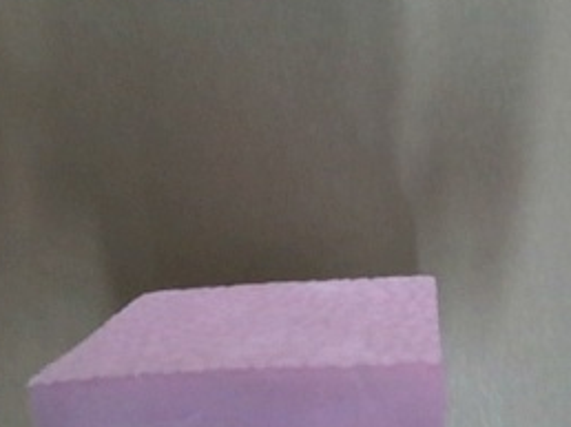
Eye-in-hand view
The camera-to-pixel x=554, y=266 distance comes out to 19.1 cm.
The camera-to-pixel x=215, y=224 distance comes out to 19.3 cm.
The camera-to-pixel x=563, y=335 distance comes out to 19.4 cm.
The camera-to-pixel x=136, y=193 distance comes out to 19.3 cm.
